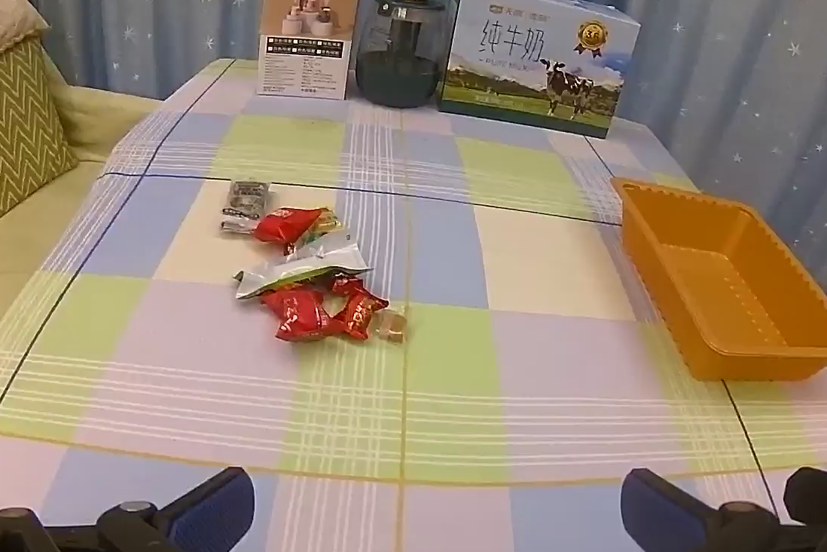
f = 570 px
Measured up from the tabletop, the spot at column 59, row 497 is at 0.0 cm.
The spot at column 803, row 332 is 2.7 cm above the tabletop.
